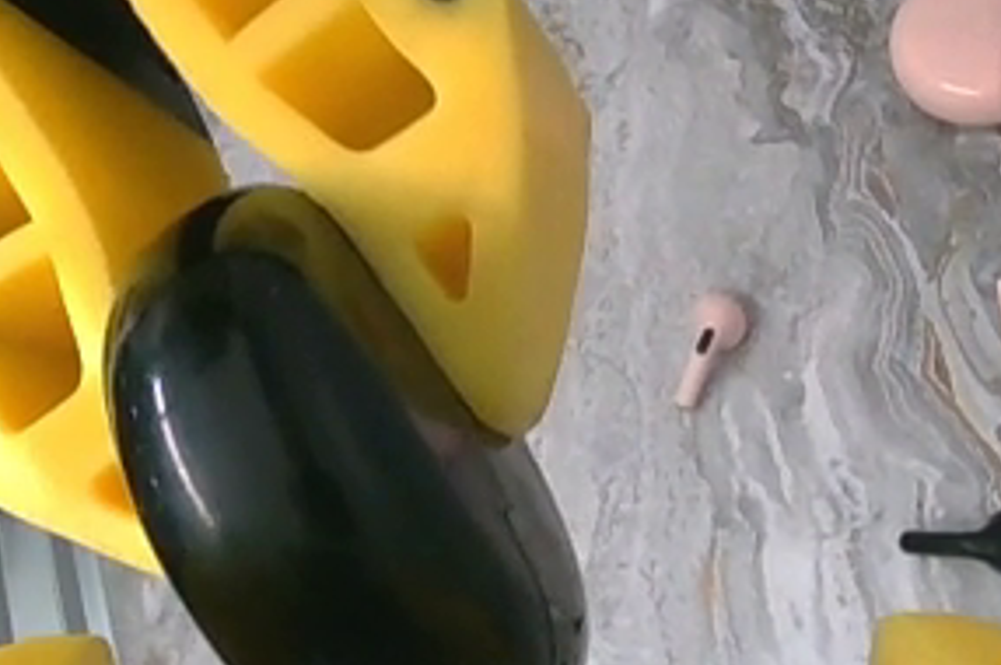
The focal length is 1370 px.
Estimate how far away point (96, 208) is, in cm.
11.3
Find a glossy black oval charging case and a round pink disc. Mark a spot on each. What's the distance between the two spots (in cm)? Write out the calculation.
Glossy black oval charging case: pixel (369, 551), depth ≈ 9.0 cm
Round pink disc: pixel (988, 26), depth ≈ 36.4 cm
Offset across the image ≈ 15.7 cm
Depth offset = 36.4 - 9.0 = 27.4 cm
Straight-line distance = sqrt(offset across the image^2 + depth offset^2) = sqrt(15.7^2 + 27.4^2) = 31.6 cm
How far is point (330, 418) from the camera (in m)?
0.091
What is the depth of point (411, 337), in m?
0.104
